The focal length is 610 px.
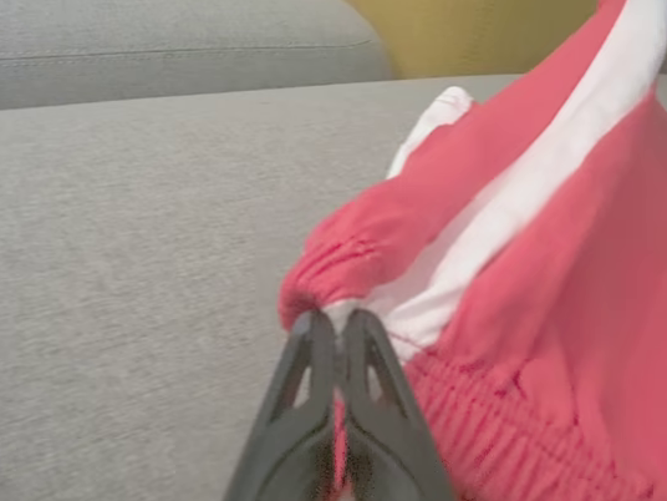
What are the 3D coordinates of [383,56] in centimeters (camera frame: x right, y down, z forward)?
(5.4, -20.7, 66.0)

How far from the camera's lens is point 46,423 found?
0.527 feet

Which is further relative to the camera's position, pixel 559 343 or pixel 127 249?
pixel 127 249

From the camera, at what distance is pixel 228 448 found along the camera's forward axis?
0.541ft

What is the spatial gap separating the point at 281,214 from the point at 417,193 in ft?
0.398

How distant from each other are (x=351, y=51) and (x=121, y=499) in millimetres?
534

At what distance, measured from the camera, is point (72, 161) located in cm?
27.2

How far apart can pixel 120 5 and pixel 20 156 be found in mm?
283

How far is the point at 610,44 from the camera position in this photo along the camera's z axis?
0.240 metres

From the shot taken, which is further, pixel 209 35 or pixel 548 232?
pixel 209 35

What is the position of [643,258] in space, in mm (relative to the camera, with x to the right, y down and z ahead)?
(88, 2, 171)

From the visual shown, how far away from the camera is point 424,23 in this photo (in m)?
0.651

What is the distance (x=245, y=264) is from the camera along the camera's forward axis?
22.5 centimetres

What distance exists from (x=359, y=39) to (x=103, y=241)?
1.533ft

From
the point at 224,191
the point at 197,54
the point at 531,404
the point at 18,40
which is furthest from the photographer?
the point at 197,54

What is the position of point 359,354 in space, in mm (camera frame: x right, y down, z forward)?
(4, 16, 92)

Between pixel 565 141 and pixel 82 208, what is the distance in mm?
178

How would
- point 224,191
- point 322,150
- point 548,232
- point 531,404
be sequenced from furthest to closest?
point 322,150, point 224,191, point 548,232, point 531,404

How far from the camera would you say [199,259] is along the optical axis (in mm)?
224

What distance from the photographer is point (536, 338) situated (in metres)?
0.124

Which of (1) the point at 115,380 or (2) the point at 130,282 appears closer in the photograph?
(1) the point at 115,380

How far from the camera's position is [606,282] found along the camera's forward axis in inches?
5.95

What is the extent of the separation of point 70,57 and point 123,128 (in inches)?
7.80
